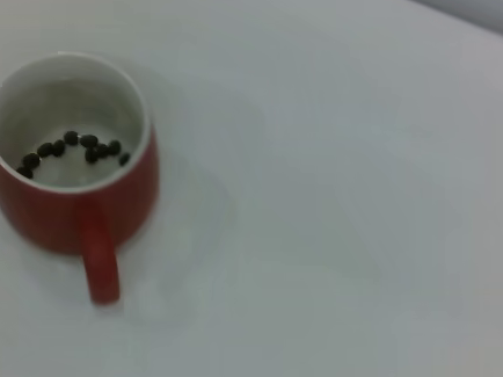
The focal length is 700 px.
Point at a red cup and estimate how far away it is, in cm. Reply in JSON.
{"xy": [78, 207], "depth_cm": 34.0}
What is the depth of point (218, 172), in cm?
44.1
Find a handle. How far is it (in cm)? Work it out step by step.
Position in the image: (99, 251)
Edges: (82, 256), (114, 250)
Span in the image = √((114 − 82)² + (256 − 250)²) = 33 px
Real span ≈ 1.6 cm
Distance from the camera = focal length × real span / span in the image = 700 × 1.6 / 33 = 33.9 cm
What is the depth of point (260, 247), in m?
0.43
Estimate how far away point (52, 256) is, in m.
0.42
